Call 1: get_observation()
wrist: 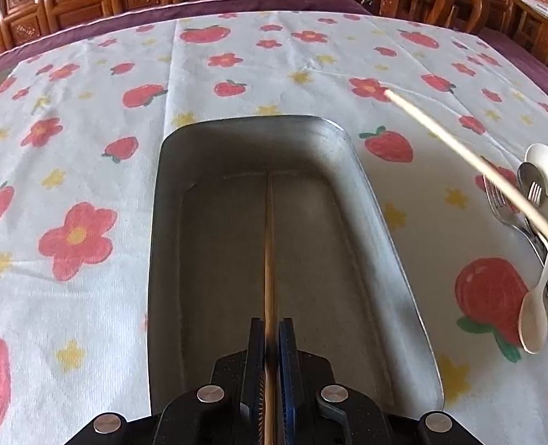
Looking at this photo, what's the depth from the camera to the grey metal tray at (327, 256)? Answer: About 21.9 centimeters
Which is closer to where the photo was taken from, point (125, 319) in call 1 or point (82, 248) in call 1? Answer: Point (125, 319) in call 1
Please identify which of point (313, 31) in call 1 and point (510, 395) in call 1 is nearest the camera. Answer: Point (510, 395) in call 1
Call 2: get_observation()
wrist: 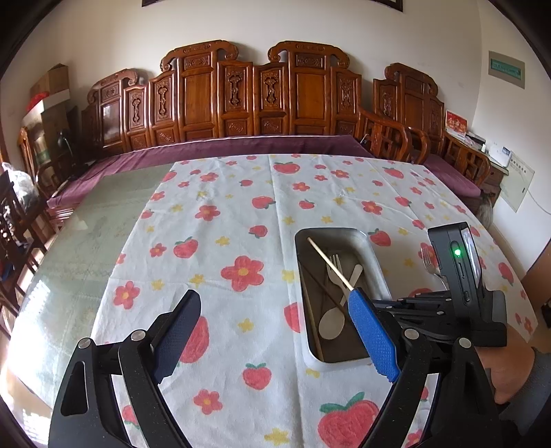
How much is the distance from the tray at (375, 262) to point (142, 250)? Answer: About 42.3 centimeters
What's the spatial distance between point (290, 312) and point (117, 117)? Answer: About 166.6 centimeters
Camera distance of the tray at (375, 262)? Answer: About 28.8 centimeters
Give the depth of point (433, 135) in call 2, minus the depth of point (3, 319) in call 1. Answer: 101.7 centimeters
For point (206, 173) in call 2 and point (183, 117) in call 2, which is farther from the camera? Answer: Point (183, 117) in call 2
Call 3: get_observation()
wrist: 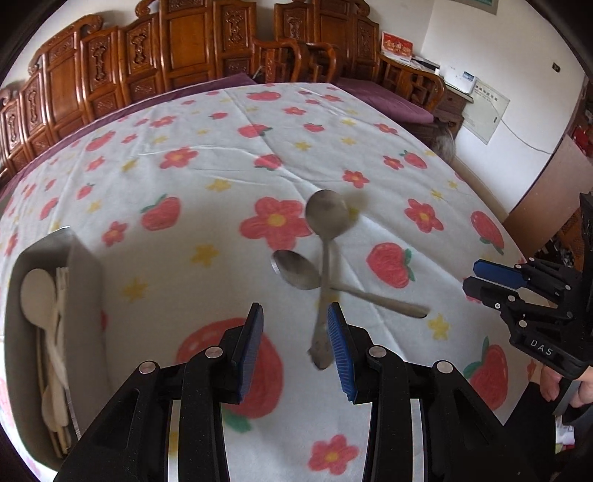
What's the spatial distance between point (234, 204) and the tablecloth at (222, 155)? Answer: About 9.8 centimeters
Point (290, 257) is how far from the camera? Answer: About 18.0 centimeters
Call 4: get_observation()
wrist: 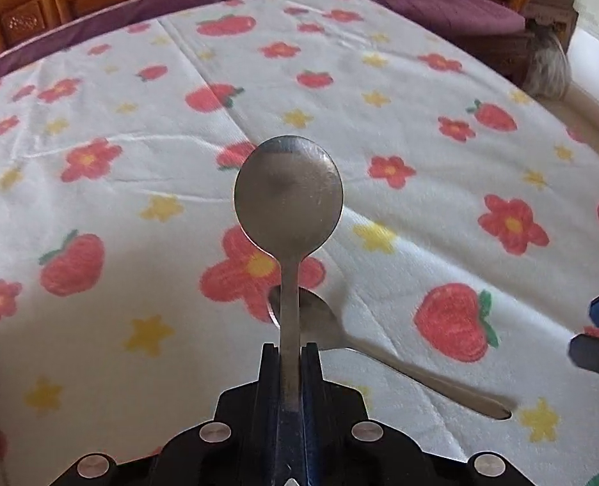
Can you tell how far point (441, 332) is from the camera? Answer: About 20.4 centimeters
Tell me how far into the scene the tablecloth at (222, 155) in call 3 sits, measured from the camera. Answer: About 27.2 centimeters
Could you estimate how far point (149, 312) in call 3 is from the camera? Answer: About 15.3 centimeters
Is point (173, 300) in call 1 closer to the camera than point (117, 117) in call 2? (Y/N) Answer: Y
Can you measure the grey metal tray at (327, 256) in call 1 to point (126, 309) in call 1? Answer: About 13.5 centimeters
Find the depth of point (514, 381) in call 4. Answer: About 18.5 centimeters
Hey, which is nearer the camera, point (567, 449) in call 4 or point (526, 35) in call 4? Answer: Point (567, 449) in call 4
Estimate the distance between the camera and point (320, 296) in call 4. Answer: About 21.7 centimeters
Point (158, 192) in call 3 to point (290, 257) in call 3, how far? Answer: About 18.0 centimeters
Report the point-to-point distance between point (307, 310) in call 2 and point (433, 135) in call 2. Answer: About 175.9 centimeters
